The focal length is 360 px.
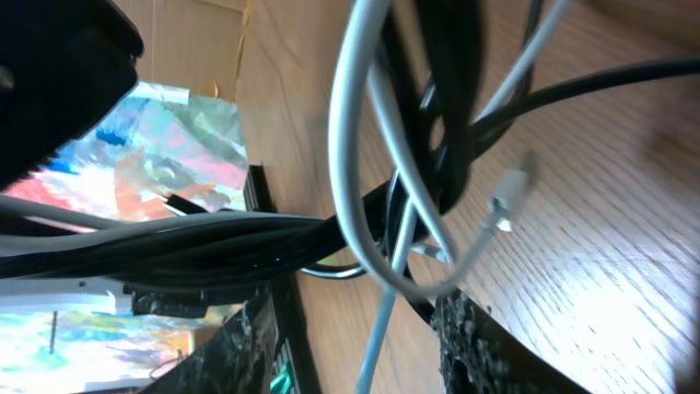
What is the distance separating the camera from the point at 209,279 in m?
0.093

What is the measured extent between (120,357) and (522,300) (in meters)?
1.866

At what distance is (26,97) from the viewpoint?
92 mm

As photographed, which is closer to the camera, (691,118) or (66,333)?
(691,118)

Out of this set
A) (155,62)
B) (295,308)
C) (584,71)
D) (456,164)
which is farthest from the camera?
(155,62)

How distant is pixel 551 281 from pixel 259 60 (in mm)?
617

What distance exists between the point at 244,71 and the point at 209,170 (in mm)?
356

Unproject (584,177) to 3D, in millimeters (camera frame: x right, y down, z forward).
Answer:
(91, -7, 135)

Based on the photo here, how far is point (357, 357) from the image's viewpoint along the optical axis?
0.930ft

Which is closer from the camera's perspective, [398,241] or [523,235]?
[398,241]

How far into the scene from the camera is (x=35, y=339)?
1308mm

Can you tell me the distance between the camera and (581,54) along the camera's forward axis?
0.138 meters

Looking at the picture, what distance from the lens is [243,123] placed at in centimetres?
75.6

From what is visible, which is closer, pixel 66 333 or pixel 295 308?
pixel 295 308

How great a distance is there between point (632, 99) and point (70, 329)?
5.767 feet

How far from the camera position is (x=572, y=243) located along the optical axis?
13.8 centimetres

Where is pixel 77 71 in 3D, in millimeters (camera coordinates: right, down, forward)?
(-79, -36, 102)

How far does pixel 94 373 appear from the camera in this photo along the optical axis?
154.6 cm

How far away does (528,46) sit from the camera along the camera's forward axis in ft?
0.518

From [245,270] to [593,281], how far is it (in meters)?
0.124

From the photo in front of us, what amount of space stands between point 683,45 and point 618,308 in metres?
0.088

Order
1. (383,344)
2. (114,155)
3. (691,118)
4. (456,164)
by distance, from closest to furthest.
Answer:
(456,164) → (691,118) → (383,344) → (114,155)

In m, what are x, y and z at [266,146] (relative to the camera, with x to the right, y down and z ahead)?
(-0.130, -0.080, 0.574)
